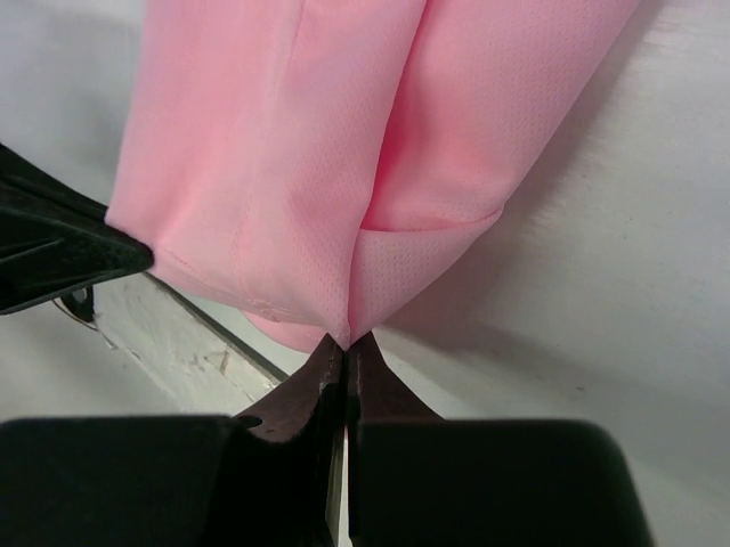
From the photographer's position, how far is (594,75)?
126 mm

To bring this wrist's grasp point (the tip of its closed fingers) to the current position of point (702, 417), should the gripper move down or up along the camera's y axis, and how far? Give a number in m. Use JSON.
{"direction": "down", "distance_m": 0.023}

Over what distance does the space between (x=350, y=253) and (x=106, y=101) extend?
0.812 feet

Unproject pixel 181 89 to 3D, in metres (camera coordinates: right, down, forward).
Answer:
(-0.077, -0.077, 0.185)

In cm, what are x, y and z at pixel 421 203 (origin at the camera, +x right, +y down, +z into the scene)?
(1.6, -2.1, 13.1)

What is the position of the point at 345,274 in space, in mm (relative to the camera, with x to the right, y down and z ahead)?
(-6, -1, 127)

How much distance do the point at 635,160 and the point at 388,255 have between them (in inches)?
2.94

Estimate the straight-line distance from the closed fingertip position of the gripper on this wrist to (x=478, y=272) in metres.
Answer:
0.052

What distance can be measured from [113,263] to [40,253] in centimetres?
3.1

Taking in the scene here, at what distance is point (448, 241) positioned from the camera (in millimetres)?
129

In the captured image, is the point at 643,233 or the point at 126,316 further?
the point at 126,316

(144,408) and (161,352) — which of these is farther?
(144,408)

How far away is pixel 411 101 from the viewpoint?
130 millimetres

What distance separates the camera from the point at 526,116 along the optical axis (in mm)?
122

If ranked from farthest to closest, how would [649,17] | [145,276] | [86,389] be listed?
1. [86,389]
2. [145,276]
3. [649,17]

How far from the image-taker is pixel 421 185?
0.132 metres

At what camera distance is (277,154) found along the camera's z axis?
5.55 inches

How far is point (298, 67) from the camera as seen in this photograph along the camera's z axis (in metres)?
0.143

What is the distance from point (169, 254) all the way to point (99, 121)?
0.163 m

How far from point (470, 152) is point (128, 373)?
355 mm

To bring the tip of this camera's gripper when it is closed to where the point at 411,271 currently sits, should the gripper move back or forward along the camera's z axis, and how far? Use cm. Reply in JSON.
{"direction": "back", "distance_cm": 2.0}

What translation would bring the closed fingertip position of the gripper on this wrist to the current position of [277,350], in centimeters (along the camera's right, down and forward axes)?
(-4.3, 2.1, 9.6)

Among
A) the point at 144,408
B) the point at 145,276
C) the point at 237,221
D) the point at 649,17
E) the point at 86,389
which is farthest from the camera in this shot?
the point at 86,389

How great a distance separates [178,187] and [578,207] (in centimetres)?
15.6

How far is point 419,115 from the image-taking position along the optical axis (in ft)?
0.428

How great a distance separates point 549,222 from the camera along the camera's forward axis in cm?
14.4
